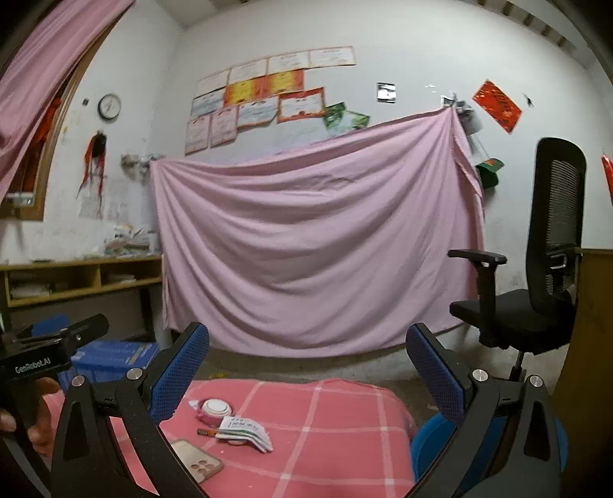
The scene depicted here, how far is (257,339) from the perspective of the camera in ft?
3.678

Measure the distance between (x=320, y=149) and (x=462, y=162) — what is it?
71.3 cm

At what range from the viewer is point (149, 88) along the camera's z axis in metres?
1.215

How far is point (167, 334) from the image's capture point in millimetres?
1336

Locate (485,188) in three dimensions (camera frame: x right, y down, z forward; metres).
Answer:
(0.911, -0.338, 0.893)

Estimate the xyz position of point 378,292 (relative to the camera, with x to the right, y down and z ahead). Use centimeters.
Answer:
(33.8, 16.9, 102.7)

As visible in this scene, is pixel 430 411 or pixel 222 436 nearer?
pixel 222 436

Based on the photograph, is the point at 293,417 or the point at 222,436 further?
the point at 293,417

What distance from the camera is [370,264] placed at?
1.043 m

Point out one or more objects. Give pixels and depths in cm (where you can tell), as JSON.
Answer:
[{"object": "wooden desk", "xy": [590, 345]}, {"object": "clear case", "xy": [197, 462]}, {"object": "black office chair", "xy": [536, 291]}, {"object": "blue bin", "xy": [433, 456]}, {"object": "thin brown stick", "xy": [207, 432], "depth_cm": 22.1}, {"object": "blue cardboard box", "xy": [111, 354]}]

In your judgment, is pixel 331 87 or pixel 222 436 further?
pixel 331 87

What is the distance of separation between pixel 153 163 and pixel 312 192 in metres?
1.068

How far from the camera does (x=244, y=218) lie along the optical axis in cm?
112.9

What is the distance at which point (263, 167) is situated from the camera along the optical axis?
1.113 meters

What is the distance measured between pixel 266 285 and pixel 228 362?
56.9 centimetres

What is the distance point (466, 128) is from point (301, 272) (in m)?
1.154

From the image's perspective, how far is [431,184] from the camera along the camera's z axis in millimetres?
968

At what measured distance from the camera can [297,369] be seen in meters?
1.159
